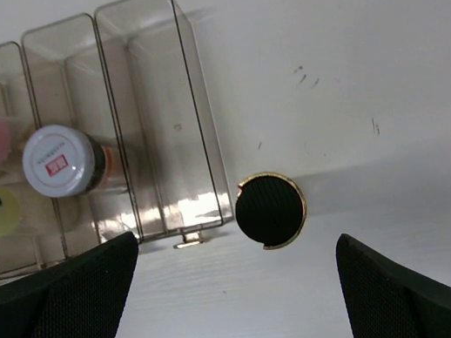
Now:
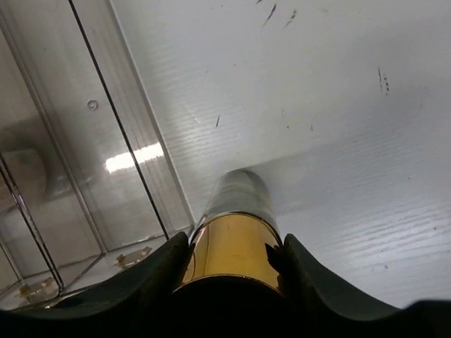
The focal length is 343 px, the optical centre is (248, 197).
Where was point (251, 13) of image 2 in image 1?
[289, 78]
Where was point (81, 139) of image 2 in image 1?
[165, 149]
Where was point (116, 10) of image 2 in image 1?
[203, 71]
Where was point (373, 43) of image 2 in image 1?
[369, 103]
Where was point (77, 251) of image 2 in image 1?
[147, 229]
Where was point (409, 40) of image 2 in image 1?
[393, 102]
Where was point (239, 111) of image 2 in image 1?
[275, 139]
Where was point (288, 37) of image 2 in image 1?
[312, 94]
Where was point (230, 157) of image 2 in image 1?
[265, 170]
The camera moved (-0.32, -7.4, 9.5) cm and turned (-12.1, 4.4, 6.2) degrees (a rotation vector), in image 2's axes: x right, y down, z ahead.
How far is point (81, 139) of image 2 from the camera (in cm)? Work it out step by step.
In image 1: (165, 149)
Lens distortion: small
Without the rotation = (165, 149) rotated by (12.1, -4.4, -6.2) degrees = (122, 81)
Shift in y = 81 - 139 = -58 px
Pixels from centre = 81 - 197 = -116 px
Depth = (focal length × move down - pixels from centre × move ahead) / shift = (343 × (-7.4) - (-116) × 9.5) / (-58) = (-2538.2 - (-1102)) / (-58) = -1436.2 / (-58) = 24.8 cm
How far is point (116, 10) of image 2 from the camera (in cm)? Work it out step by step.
In image 1: (203, 71)
Lens distortion: small
Without the rotation = (203, 71) rotated by (12.1, -4.4, -6.2) degrees = (150, -14)
Shift in x = 150 - 116 = 34 px
Pixels from centre = 150 - 248 = -98 px
Depth = (focal length × move right - pixels from centre × move ahead) / shift = (343 × (-0.32) - (-98) × 9.5) / 34 = (-109.76 - (-931)) / 34 = 821.24 / 34 = 24.2 cm
